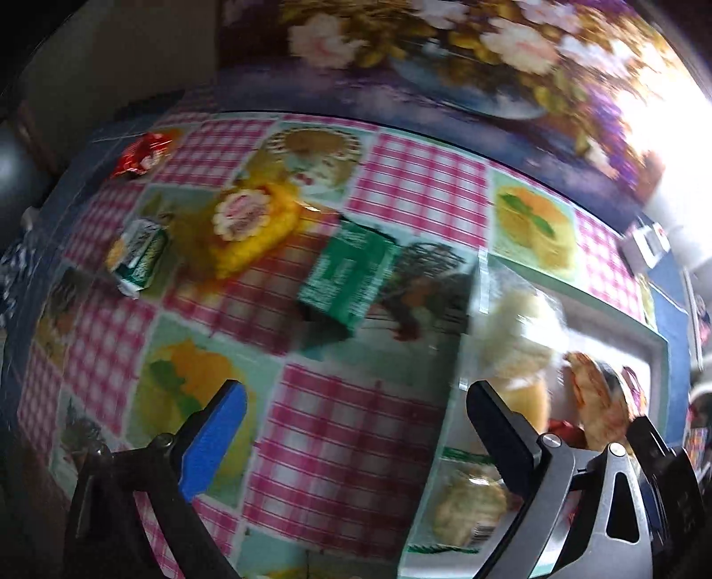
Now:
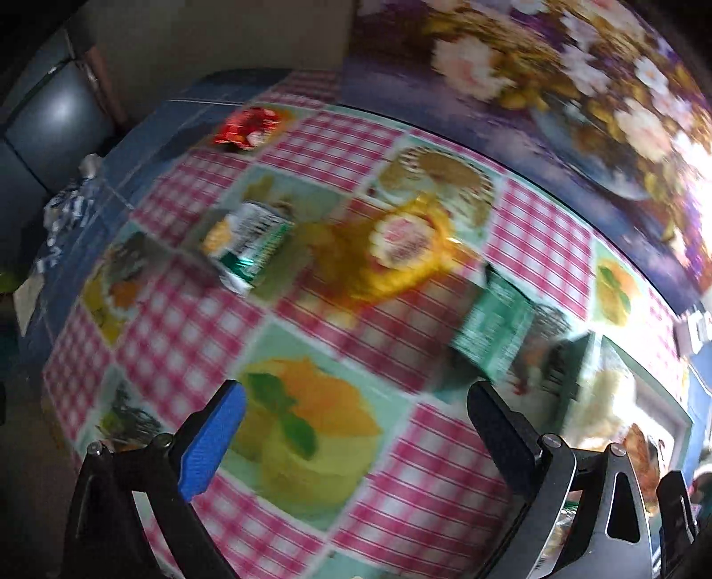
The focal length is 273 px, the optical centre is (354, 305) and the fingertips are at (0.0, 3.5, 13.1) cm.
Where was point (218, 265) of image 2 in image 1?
[115, 276]
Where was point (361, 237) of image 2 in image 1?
[205, 221]
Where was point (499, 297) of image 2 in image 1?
[349, 242]
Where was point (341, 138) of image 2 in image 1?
[218, 141]
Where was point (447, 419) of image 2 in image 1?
[320, 377]
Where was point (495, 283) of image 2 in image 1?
[345, 229]
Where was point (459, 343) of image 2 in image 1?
[303, 294]
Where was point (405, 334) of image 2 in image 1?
[266, 300]
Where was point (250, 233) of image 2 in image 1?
[136, 243]
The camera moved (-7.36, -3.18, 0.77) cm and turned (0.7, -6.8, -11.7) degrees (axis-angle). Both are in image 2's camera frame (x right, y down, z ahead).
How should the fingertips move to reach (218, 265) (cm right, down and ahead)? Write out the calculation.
Same point in image 1: (115, 276)
Lens distortion: too large to triangulate
Depth ≈ 17.8 cm
Right of the camera ≈ -9.9 cm
Down from the camera ≈ -2.9 cm
From the fingertips = (right, down, depth) − fingertips = (-9.9, -2.9, 17.8) − (0.0, 3.5, 13.1) = (-9.9, -6.4, 4.7) cm
Is that point where the fingertips would close? no
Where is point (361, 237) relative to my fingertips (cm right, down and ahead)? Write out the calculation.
Same point in image 1: (205, 221)
Lens distortion: too large to triangulate
Depth ≈ 16.5 cm
Right of the camera = (x − centre x) × depth / focal length = (361 − 354) × 16.5 / 273 = 0.4 cm
Down from the camera = (y − centre y) × depth / focal length = (237 − 305) × 16.5 / 273 = -4.1 cm
From the fingertips = (right, down, depth) − fingertips = (0.4, -4.1, 16.5) − (0.0, 3.5, 13.1) = (0.4, -7.6, 3.4) cm
Is that point where the fingertips would close? no
